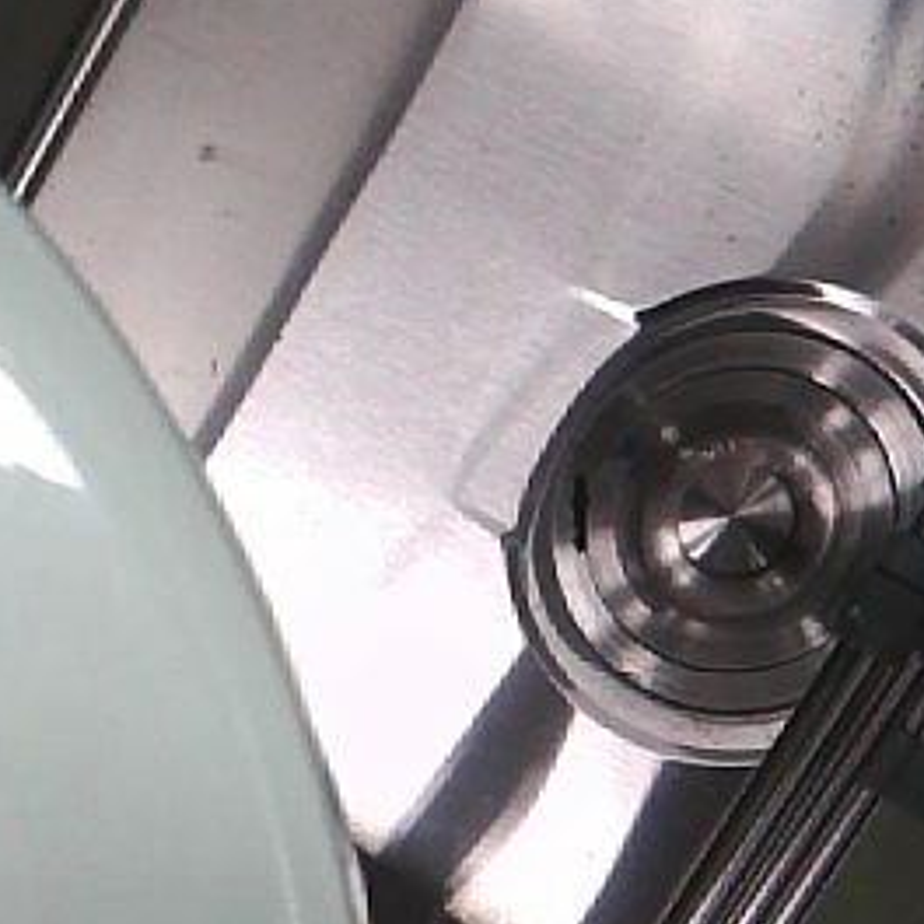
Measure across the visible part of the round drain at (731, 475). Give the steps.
Physical span ~ 13.6 cm
Edges: (589, 713), (841, 293)
Apparent span = sqrt((841 - 589)**2 + (713 - 293)**2) = 490 px
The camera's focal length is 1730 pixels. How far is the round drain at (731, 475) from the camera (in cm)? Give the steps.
Distance = focal length * physical span / apparent span = 1730 * 13.6 / 490 = 48.0 cm
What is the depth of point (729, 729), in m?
0.482
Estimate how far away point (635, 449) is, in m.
0.504
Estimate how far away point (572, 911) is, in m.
0.494
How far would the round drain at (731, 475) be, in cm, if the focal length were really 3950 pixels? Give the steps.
Distance = focal length * physical span / apparent span = 3950 * 13.6 / 490 = 109.6 cm
